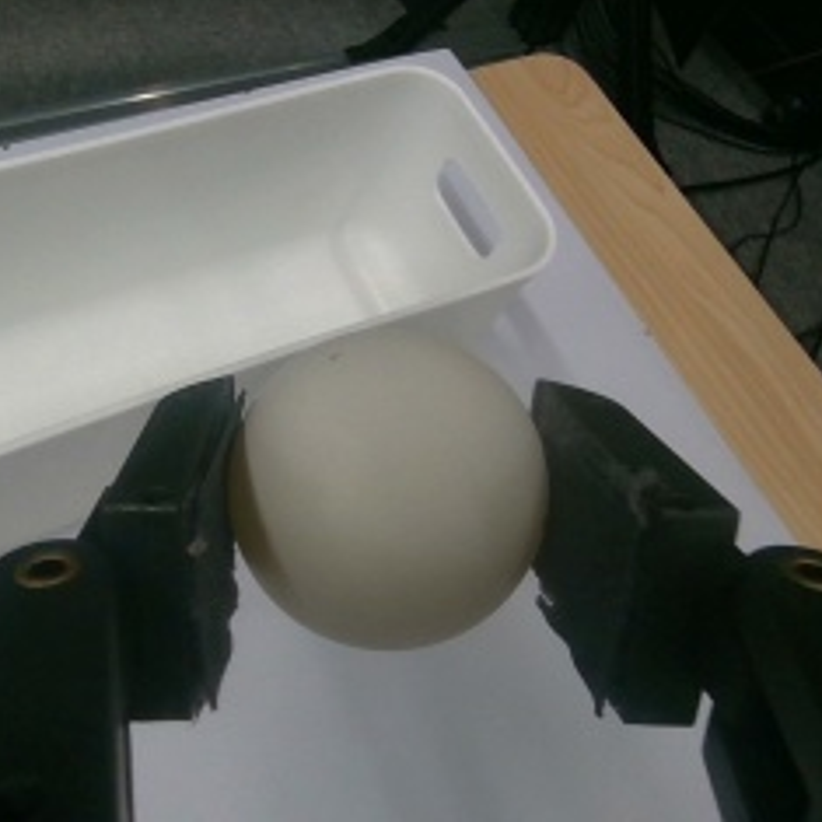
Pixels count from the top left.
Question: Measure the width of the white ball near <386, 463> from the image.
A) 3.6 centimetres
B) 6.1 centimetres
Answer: A

